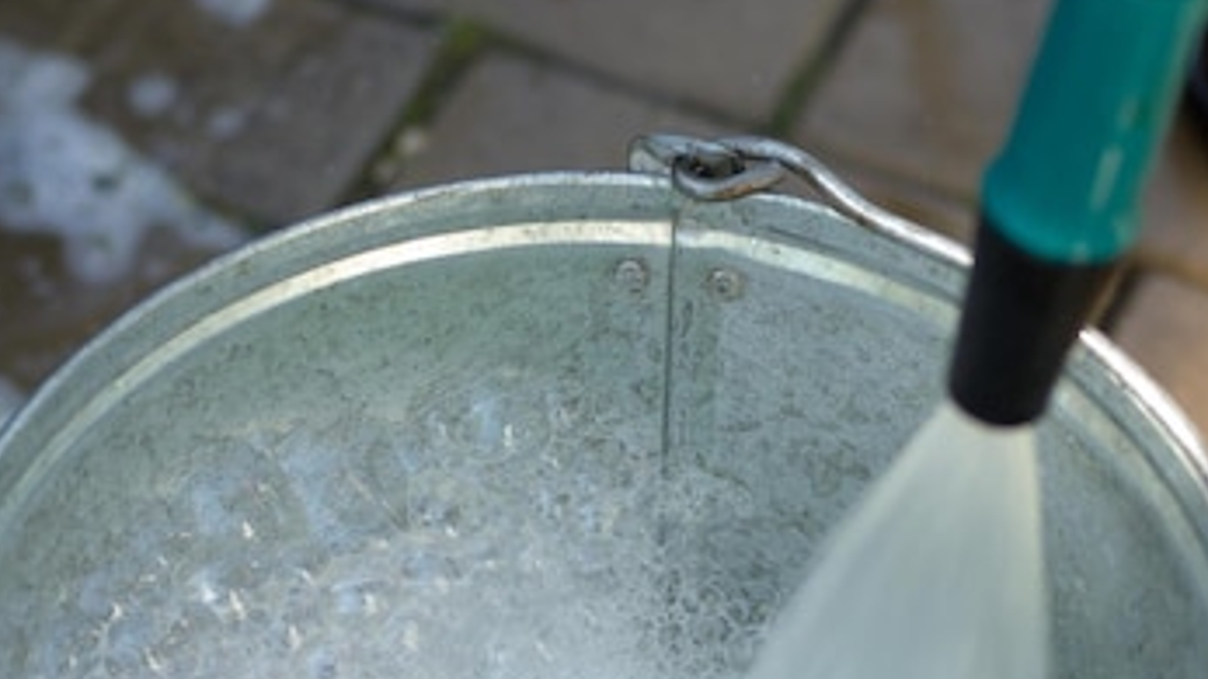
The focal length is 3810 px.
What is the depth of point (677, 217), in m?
0.881
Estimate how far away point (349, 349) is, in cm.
90.3
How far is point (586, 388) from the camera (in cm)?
94.2
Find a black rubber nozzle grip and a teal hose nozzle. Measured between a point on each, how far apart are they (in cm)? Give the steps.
Black rubber nozzle grip: pixel (1018, 329), depth ~ 73.5 cm
Teal hose nozzle: pixel (1073, 172), depth ~ 70.6 cm
Offset across the image ~ 2.6 cm
Depth offset = 73.5 - 70.6 = 2.9 cm
Distance = sqrt(offset across the image**2 + depth offset**2) = sqrt(2.6**2 + 2.9**2) = 3.9 cm
